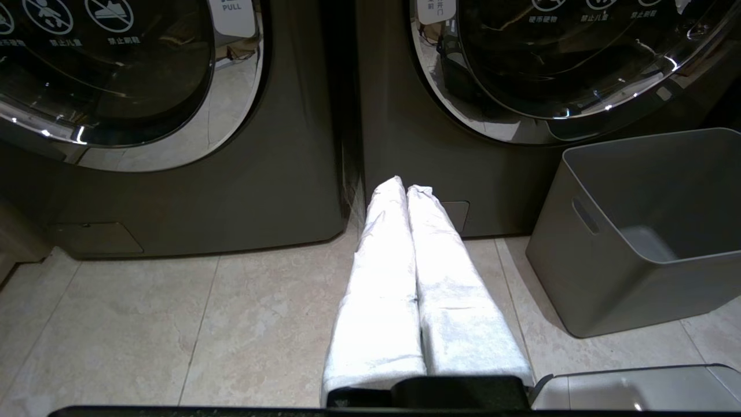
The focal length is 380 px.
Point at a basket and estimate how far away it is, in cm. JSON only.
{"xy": [607, 272], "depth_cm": 61.4}
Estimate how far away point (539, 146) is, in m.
0.705
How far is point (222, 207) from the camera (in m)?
0.802
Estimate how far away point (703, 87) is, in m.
0.659
